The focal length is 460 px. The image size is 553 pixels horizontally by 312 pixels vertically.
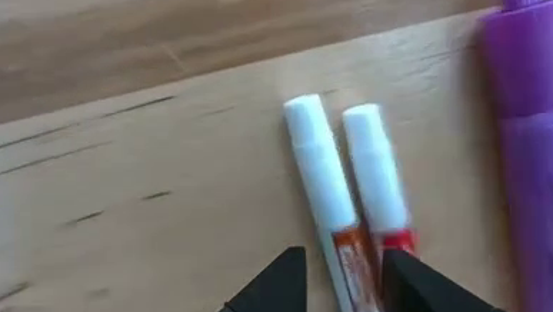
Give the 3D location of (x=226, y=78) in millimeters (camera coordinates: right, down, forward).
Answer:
(-11, -17, 106)

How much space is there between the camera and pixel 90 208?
10.7 cm

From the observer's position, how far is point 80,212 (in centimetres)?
10.6

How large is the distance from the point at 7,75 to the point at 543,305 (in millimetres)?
140

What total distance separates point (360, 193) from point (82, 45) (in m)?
0.070

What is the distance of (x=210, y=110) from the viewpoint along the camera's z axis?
0.349 ft

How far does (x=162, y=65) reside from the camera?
103mm

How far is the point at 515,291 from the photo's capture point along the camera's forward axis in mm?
130

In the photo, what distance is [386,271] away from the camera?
9.6 cm

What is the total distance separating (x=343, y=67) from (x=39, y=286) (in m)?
0.087

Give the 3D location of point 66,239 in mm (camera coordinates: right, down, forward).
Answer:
(-48, 19, 107)

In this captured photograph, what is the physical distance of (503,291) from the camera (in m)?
0.129

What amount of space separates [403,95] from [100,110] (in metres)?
0.070

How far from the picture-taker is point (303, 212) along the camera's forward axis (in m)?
0.115

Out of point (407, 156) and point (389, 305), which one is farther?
point (407, 156)

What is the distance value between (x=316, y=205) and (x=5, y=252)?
2.79 inches

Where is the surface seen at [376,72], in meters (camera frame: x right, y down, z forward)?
(0.024, -0.020, 0.111)

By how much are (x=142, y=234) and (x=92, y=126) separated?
2.7cm

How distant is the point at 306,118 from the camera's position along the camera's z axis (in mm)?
107
